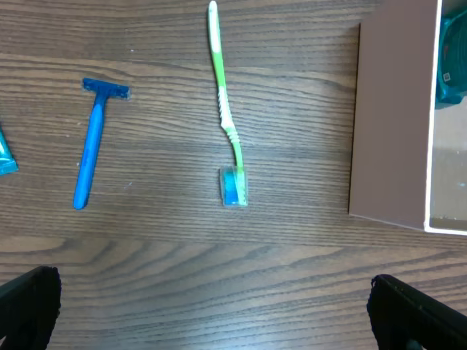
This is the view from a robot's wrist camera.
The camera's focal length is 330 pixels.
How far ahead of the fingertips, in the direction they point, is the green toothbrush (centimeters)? Projected onto the approach axis, the distance from the fingertips to the green toothbrush comes to 18.6 centimetres.
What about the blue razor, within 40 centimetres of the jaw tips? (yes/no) Yes.
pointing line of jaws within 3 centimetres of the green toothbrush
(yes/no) No.
